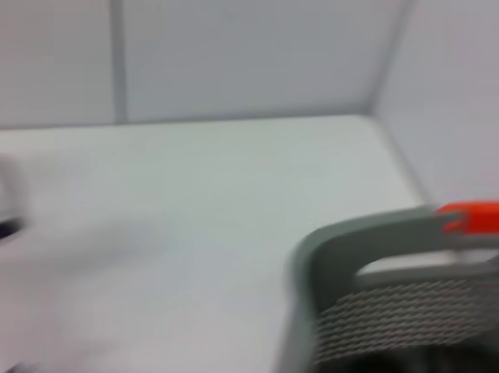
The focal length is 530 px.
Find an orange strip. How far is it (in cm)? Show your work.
Pixel: (468, 215)
Edge pixels: (468, 202), (468, 233)
Apparent size = 233 − 202 = 31 px
Actual size ≈ 2.1 cm
Distance from the camera = focal length × actual size / apparent size = 530 × 2.1 / 31 = 35.9 cm
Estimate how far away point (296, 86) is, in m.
0.69
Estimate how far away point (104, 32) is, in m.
0.59
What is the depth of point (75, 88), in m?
0.64
